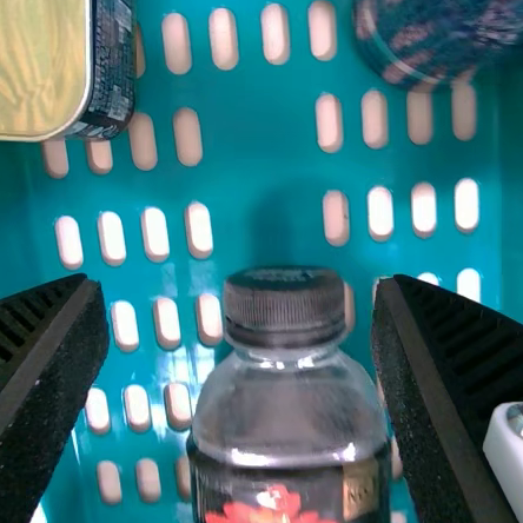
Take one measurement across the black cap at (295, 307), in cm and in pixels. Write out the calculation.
True size ≈ 3.7 cm
Opposite edges: (224, 307), (343, 307)
Apparent size = 343 − 224 = 119 px
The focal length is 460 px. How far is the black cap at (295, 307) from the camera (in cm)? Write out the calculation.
Depth = focal length × true size ÷ apparent size = 460 × 3.7 ÷ 119 = 14.3 cm
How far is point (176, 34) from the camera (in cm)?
17.2
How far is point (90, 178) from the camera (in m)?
0.18
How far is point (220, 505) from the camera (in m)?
0.13
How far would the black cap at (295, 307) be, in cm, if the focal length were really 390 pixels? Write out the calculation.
Depth = focal length × true size ÷ apparent size = 390 × 3.7 ÷ 119 = 12.1 cm
